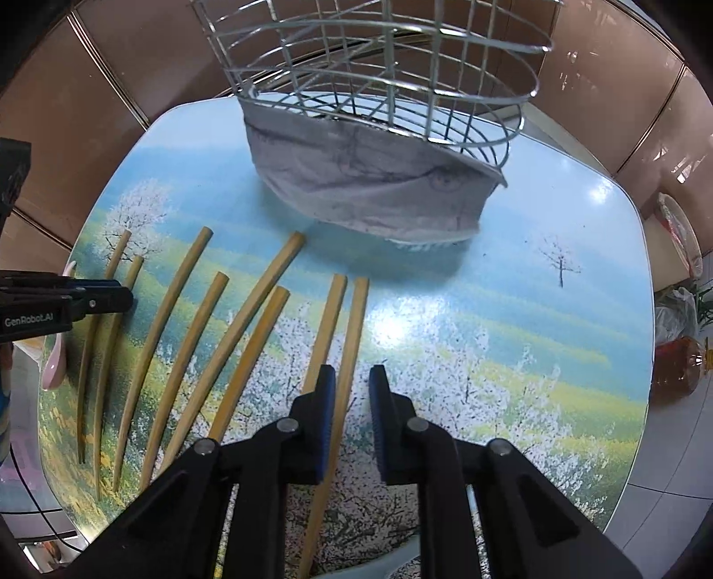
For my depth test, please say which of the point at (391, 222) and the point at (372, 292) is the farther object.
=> The point at (372, 292) lies farther out.
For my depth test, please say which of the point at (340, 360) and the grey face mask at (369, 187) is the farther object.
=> The point at (340, 360) lies farther out.
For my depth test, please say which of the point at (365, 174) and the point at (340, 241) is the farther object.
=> The point at (340, 241) lies farther out.
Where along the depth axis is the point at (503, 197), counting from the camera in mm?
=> It's about 159 millimetres away.
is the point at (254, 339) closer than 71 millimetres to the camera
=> No.
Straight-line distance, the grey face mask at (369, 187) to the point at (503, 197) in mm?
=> About 115 millimetres, straight-line.
